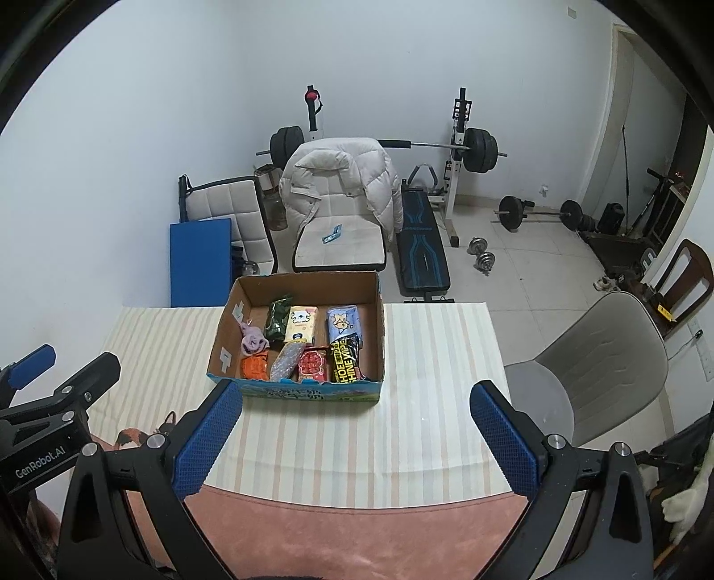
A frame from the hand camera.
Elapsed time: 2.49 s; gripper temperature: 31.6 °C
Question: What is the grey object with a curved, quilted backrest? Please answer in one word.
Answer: Chair

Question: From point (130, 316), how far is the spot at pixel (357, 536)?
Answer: ~0.9 m.

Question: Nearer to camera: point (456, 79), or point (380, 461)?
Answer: Point (380, 461).

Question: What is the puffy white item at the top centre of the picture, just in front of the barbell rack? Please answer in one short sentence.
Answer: It is a padded white jacket draped over a chair.

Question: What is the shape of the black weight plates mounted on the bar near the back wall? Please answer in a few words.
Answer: Round, like discs.

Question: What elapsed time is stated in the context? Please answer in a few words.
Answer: 2.49 s

